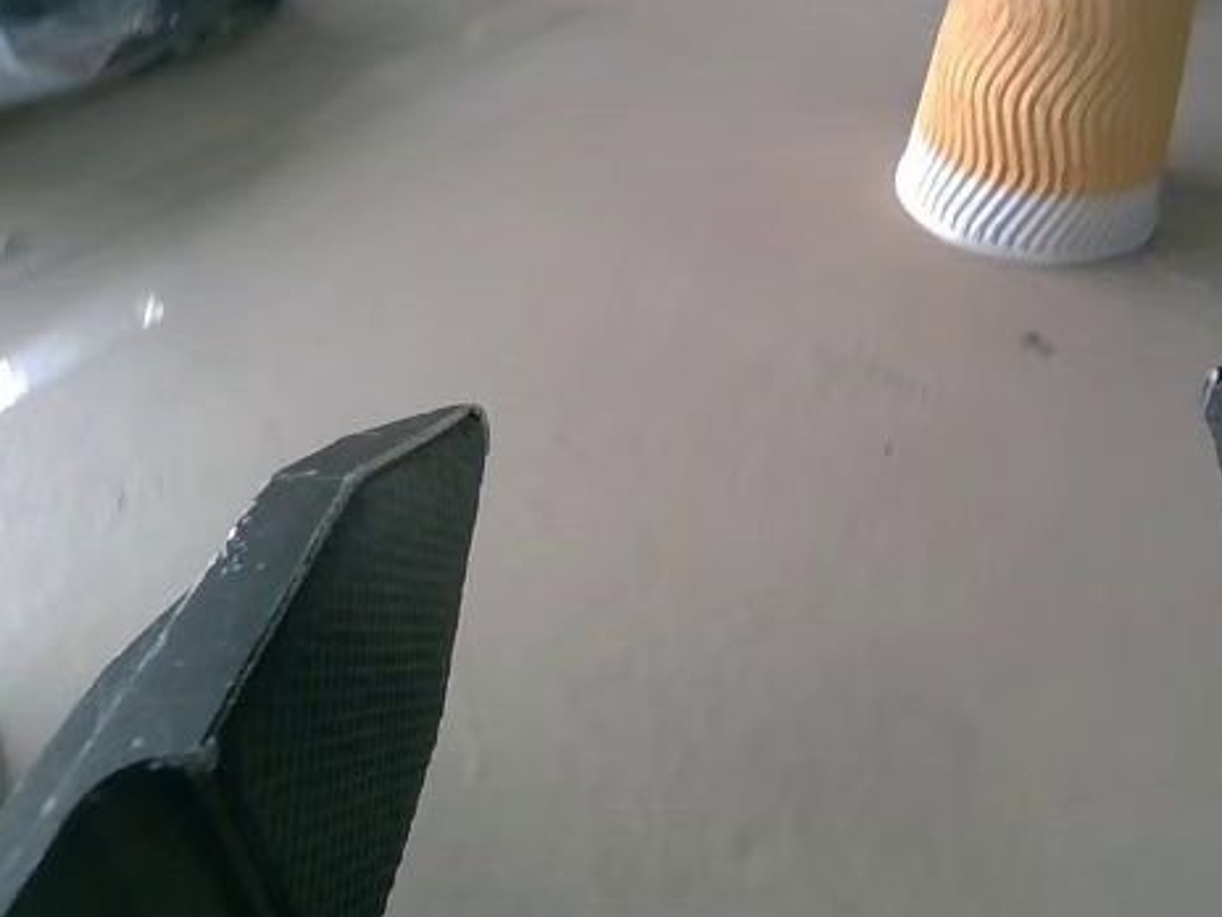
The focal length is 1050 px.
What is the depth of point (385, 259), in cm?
27.2
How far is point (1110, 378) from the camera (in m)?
0.253
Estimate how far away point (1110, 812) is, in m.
0.169
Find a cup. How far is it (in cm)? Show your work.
Location: (1036, 148)
Edge pixels: (941, 34), (1181, 79)
Size in the image = sqrt((1181 - 941)**2 + (79 - 34)**2) = 244 px
Actual size ~ 6.0 cm
Depth = focal length * actual size / size in the image = 1050 * 6.0 / 244 = 25.8 cm
